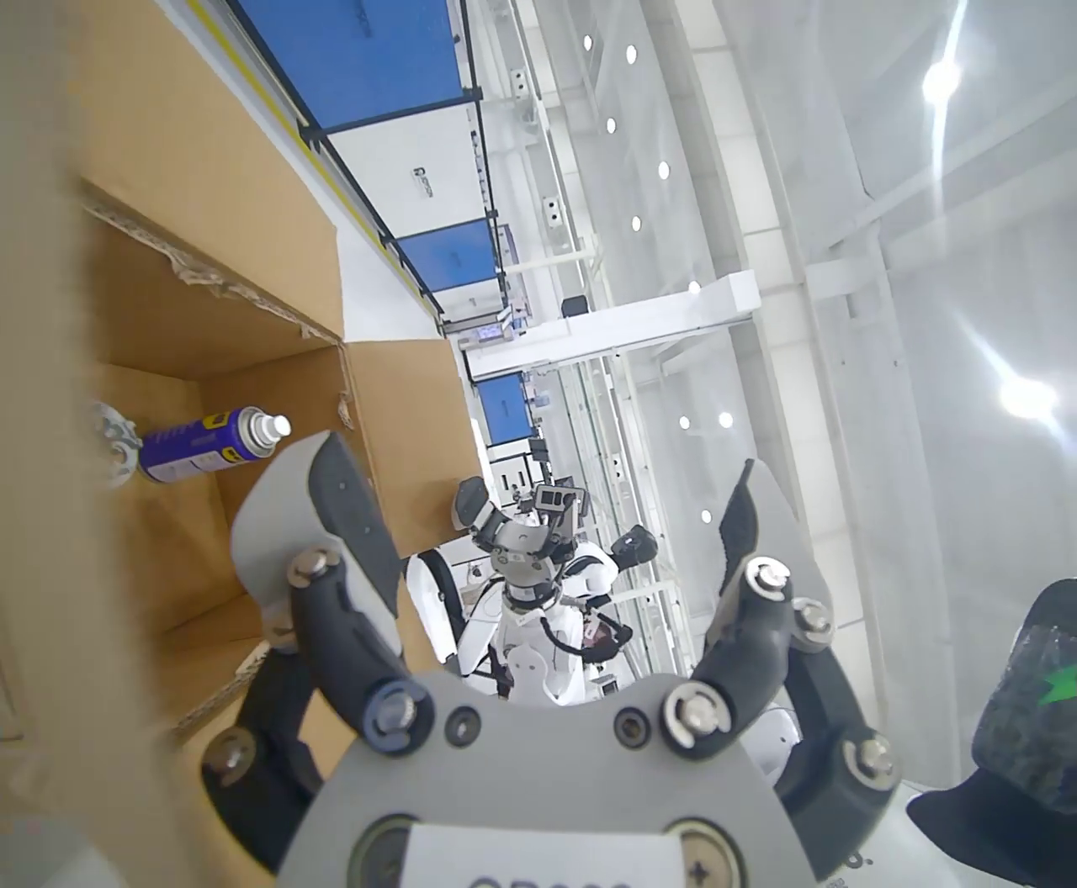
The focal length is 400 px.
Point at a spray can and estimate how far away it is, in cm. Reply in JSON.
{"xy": [203, 441], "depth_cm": 30.2}
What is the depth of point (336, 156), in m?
2.668
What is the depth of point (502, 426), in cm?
662.3
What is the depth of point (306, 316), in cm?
33.1
